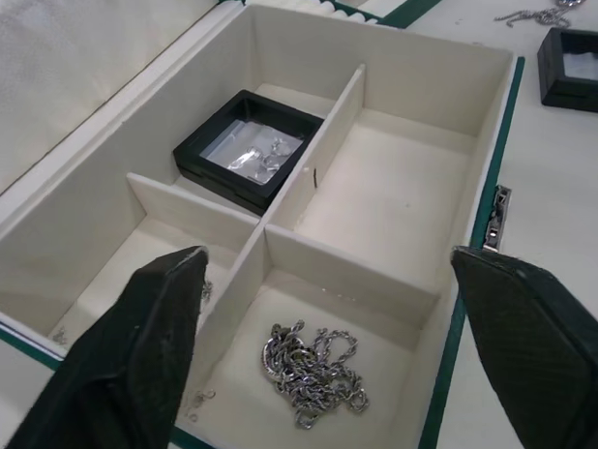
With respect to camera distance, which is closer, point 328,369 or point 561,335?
point 561,335

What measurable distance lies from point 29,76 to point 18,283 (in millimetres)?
87

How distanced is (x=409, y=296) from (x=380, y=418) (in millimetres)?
47

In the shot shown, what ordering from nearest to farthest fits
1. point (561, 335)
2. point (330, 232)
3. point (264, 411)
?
point (561, 335) < point (264, 411) < point (330, 232)

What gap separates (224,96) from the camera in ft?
0.790

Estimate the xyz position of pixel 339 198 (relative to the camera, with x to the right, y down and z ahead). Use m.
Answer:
(0.022, -0.014, 0.211)

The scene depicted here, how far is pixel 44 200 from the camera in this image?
15.2cm

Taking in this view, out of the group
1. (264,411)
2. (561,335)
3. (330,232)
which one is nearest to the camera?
(561,335)

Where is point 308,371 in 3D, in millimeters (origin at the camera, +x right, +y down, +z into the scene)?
(4, 59, 155)

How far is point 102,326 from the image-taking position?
0.208 ft

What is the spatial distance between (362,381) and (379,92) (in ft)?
0.561

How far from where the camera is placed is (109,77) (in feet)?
0.626

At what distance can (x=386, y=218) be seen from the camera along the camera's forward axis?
203 millimetres

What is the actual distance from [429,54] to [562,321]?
0.183m

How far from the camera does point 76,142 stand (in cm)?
17.3

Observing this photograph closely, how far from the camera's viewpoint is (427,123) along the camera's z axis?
0.240 meters

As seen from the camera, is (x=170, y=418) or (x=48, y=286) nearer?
(x=170, y=418)

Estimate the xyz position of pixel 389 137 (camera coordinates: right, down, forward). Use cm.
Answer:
(5.7, -5.4, 23.9)

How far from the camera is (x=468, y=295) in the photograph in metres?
0.094

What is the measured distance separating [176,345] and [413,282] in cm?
9.7

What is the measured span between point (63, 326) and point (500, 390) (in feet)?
0.575

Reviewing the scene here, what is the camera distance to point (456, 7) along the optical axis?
1.124 feet

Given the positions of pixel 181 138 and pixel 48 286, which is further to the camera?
pixel 181 138
